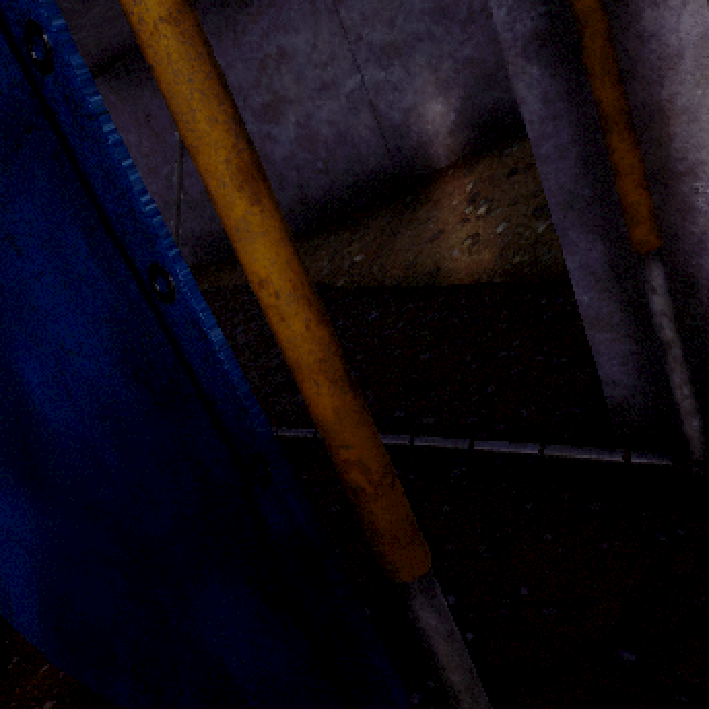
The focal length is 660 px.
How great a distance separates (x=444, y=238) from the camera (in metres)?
6.18

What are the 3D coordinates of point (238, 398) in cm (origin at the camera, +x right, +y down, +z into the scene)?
(-21, 8, 113)

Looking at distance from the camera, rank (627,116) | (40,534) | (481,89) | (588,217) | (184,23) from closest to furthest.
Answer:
1. (184,23)
2. (627,116)
3. (40,534)
4. (588,217)
5. (481,89)

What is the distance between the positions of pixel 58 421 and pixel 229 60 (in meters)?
7.95

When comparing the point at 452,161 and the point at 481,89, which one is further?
the point at 452,161

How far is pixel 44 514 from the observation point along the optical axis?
2076 millimetres

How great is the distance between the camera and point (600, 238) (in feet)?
8.26

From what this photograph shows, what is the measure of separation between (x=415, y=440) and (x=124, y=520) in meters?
1.93

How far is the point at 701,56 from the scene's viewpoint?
6.76 feet

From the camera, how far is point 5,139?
1.08 metres

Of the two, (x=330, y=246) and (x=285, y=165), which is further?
(x=285, y=165)

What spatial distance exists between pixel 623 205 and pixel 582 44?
51cm

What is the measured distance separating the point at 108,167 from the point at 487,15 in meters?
6.38

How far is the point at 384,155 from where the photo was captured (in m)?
7.87

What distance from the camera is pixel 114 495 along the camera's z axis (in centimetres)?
167

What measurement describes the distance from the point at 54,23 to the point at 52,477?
135 centimetres

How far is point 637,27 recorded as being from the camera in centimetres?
211

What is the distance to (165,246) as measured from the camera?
101cm

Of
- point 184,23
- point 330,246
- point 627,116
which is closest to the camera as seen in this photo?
point 184,23

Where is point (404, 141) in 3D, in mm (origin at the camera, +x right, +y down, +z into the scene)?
(536, -2429, 7618)

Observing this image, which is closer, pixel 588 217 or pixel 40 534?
pixel 40 534

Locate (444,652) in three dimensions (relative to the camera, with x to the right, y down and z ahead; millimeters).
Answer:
(169, 587, 1325)

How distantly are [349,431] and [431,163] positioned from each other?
6.89 meters
